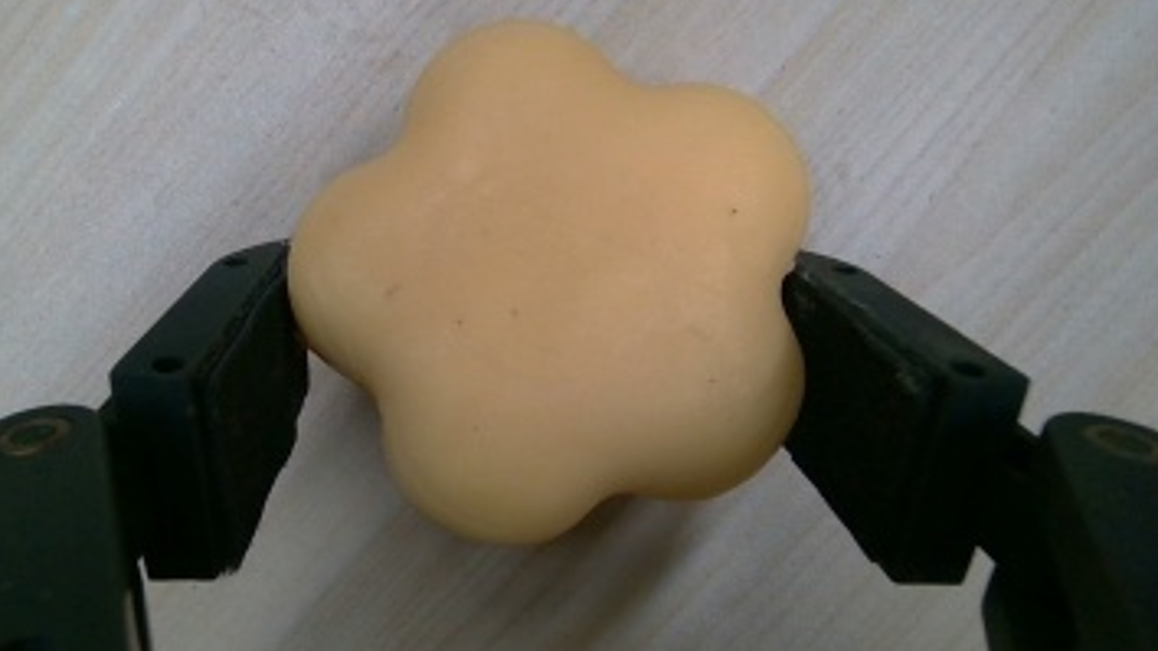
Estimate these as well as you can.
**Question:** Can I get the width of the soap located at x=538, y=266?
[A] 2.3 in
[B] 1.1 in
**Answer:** A

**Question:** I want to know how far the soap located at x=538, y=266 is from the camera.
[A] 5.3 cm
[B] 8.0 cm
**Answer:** B

